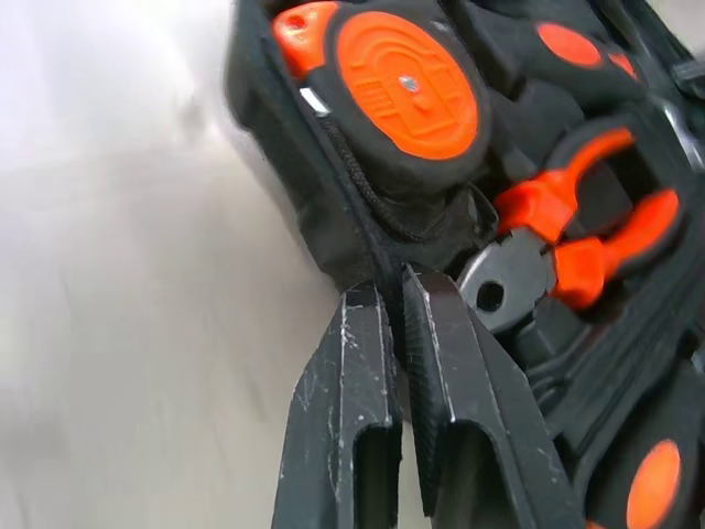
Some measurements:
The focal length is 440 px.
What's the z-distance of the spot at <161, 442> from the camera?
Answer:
10.1 cm
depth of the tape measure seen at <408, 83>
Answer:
10.1 cm
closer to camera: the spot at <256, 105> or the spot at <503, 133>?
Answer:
the spot at <256, 105>
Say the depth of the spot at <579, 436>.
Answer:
9.6 cm
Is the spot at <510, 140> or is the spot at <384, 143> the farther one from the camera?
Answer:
the spot at <510, 140>
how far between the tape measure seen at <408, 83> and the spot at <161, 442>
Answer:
10.2 cm
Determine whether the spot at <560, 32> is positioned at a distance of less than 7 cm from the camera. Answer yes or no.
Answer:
no
